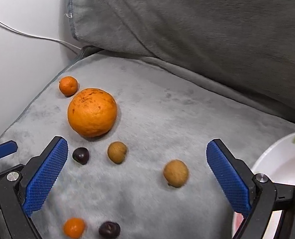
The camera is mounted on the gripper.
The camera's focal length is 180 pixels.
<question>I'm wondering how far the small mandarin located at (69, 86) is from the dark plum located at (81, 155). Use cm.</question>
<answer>The direct distance between the dark plum located at (81, 155) and the small mandarin located at (69, 86) works out to 14.5 cm.</answer>
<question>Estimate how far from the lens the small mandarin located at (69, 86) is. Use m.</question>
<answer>From where the picture was taken, the small mandarin located at (69, 86) is about 0.302 m away.</answer>
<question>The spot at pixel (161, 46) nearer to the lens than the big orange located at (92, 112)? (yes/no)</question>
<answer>No.</answer>
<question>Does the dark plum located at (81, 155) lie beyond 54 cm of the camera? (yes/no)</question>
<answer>No.</answer>
